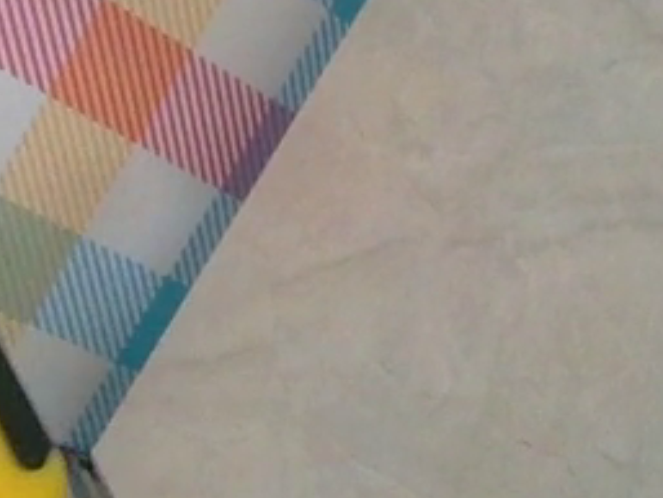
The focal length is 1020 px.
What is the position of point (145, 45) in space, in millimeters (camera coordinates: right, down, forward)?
(-144, -159, 775)

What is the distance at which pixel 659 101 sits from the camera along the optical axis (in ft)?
1.777

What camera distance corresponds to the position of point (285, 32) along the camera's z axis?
830 millimetres

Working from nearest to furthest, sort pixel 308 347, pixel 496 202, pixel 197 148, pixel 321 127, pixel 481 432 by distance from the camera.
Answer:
pixel 481 432, pixel 496 202, pixel 308 347, pixel 321 127, pixel 197 148

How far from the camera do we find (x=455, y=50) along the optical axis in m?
0.676

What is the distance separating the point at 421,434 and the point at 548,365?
0.081 meters

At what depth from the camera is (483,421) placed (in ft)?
1.767

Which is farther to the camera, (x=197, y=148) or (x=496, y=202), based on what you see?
(x=197, y=148)

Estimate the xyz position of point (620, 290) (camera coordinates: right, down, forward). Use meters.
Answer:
(0.133, 0.018, 0.514)

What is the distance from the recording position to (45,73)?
0.742 metres

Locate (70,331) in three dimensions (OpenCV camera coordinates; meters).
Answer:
(-0.217, 0.070, 0.832)

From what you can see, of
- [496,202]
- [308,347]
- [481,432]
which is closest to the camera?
[481,432]

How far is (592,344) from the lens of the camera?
512 mm

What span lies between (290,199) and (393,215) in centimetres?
11.4

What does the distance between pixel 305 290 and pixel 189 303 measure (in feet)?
0.446

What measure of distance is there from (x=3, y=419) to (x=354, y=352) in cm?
49.6

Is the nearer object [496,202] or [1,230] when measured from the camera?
[496,202]

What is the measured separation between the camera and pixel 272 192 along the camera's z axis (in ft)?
2.515

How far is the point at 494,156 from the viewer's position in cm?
61.0

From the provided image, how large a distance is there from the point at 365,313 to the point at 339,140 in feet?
0.492

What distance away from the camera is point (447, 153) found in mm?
642

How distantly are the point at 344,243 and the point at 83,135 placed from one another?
23.8 centimetres

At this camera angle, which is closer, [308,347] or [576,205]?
[576,205]
